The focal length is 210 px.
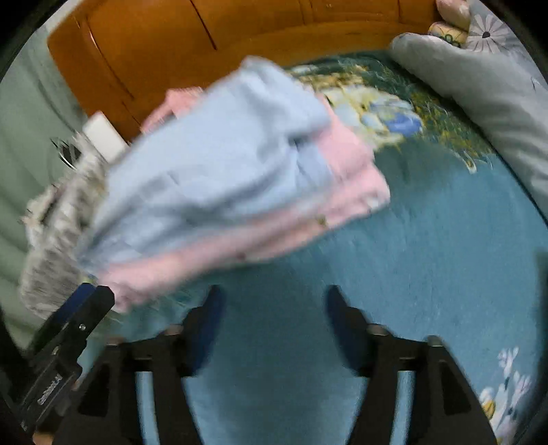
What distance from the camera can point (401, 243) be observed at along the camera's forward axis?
0.156 meters

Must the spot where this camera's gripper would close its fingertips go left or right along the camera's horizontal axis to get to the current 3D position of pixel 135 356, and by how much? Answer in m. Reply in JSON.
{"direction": "left", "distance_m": 0.057}

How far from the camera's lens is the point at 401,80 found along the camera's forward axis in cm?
30.5

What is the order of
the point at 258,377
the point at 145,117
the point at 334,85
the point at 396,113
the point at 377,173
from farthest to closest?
the point at 145,117 > the point at 334,85 > the point at 396,113 > the point at 377,173 > the point at 258,377

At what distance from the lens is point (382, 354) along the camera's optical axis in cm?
6.0

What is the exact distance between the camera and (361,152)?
0.483 ft

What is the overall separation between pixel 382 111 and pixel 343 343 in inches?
13.01

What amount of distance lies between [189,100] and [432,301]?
57.7cm

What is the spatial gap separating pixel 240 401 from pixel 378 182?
215 millimetres

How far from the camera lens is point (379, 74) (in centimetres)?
33.2

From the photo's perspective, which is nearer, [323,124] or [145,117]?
[323,124]

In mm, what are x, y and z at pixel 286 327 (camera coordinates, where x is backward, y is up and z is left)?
(-151, -72, -10)

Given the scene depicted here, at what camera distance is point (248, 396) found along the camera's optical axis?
126 millimetres

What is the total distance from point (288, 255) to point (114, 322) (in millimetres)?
239

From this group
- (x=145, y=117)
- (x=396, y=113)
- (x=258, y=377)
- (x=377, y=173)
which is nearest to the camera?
(x=258, y=377)

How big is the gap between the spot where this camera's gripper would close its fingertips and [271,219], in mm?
58

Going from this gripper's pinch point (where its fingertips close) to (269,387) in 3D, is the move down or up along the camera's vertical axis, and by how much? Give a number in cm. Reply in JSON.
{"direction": "down", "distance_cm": 8.0}

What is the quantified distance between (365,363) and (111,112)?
0.728m

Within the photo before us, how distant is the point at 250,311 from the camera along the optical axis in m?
0.165

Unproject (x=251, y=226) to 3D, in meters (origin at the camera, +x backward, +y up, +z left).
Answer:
(-0.164, 0.005, 0.017)

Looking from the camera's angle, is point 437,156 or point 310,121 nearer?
point 310,121

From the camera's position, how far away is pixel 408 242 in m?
0.155

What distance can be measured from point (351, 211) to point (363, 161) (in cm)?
4.6

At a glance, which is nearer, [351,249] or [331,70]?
[351,249]

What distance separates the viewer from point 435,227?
0.152 m

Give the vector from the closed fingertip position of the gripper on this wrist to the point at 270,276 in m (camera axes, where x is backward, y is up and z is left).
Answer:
(-0.047, 0.000, 0.003)

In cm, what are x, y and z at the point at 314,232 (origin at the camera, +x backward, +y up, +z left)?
(-18.3, 0.1, -3.7)
